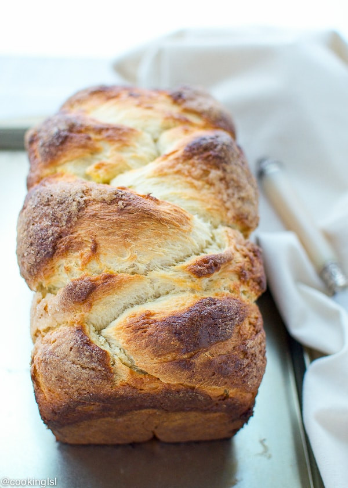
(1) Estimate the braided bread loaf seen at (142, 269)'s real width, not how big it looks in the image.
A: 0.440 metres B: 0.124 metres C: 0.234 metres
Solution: B
